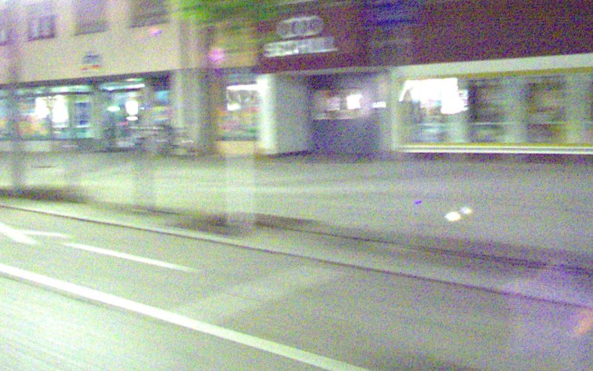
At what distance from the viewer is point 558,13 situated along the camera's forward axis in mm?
14360

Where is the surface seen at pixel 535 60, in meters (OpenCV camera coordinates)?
(5.34, -2.73, 14.86)

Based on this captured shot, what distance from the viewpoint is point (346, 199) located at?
11406 mm

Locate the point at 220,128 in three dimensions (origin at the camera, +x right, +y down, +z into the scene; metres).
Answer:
(-2.42, -1.79, 21.10)

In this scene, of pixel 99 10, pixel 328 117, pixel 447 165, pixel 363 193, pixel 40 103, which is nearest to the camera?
pixel 363 193

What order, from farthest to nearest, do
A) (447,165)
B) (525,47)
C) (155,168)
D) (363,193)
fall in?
(155,168), (447,165), (525,47), (363,193)

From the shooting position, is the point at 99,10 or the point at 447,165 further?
the point at 99,10

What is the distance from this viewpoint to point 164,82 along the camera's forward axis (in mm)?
22572

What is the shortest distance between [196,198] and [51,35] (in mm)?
15801

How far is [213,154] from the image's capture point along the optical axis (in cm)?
2111

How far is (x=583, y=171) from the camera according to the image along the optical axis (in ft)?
45.5

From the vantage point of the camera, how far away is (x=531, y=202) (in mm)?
10594

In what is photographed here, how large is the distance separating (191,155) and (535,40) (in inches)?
419

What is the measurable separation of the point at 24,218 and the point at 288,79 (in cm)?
1114

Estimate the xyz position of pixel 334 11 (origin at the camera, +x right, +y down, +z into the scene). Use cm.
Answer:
(93, -420, 1627)

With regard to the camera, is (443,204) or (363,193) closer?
(443,204)

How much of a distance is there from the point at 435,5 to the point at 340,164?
4.55 metres

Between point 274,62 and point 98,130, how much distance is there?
10152 millimetres

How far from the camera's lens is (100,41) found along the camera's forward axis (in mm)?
22586

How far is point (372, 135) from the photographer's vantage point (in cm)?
1949

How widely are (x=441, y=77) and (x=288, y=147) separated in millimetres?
5494

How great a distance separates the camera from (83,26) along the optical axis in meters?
23.2

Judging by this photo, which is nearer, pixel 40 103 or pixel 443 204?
pixel 443 204
